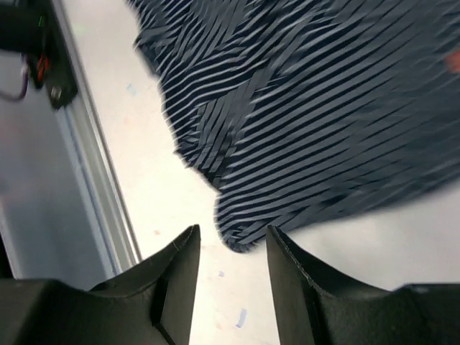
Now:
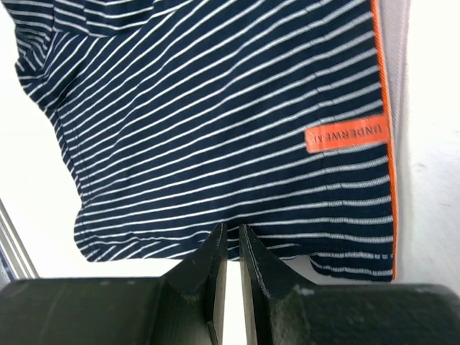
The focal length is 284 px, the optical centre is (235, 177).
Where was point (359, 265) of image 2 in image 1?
out of view
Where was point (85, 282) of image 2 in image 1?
on the gripper
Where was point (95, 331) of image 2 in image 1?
on the gripper
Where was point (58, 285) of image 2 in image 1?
on the gripper
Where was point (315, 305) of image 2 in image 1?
on the gripper
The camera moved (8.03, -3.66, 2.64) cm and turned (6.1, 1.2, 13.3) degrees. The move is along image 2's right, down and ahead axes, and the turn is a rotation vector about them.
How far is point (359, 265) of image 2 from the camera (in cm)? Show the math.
Same point in image 1: out of view, so can't triangulate
Depth ≈ 11.7 cm
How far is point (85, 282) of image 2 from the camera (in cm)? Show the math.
Same point in image 1: it moves with the camera, so can't triangulate
Depth ≈ 3.4 cm
